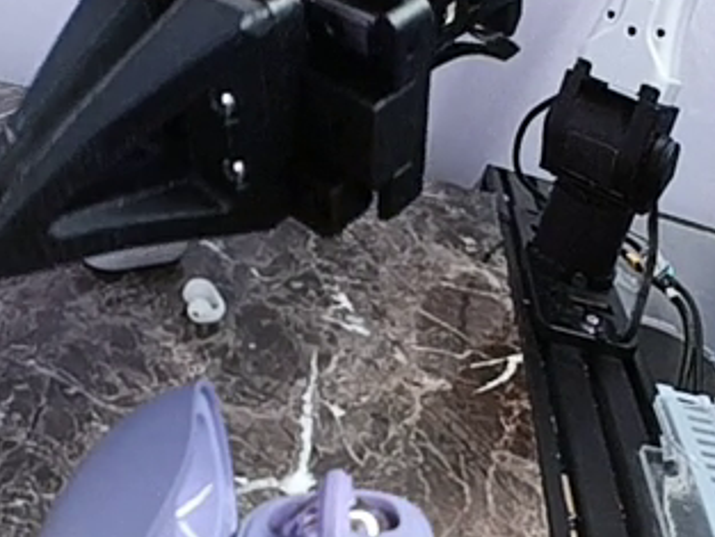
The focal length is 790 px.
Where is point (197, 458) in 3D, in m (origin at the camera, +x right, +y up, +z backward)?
(-0.019, -0.023, -0.091)

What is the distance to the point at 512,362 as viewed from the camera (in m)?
0.442

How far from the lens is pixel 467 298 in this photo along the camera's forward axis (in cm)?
50.0

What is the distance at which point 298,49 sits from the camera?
0.572 ft

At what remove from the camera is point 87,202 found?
0.585ft

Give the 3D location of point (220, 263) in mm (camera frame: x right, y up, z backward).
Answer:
(-82, 3, -463)

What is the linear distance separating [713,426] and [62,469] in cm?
35.3

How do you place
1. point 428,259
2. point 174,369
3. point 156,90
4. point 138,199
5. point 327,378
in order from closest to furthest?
point 156,90, point 138,199, point 174,369, point 327,378, point 428,259

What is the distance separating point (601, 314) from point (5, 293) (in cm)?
36.4

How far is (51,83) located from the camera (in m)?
0.168

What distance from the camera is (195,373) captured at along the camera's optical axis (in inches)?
14.41

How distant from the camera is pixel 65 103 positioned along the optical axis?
0.167 meters

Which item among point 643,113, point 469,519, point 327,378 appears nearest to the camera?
point 469,519

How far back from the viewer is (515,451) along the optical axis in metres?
0.369

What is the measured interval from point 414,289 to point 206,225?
30.7cm

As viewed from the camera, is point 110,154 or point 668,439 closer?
point 110,154

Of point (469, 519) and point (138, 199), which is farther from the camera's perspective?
point (469, 519)

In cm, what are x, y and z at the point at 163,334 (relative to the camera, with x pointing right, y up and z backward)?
(-9.8, -3.3, -38.8)

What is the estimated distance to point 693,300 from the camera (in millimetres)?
551

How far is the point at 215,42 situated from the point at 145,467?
10.3cm

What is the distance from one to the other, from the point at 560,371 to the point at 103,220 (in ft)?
1.069

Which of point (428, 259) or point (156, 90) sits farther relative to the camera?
point (428, 259)

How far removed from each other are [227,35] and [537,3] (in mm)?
594
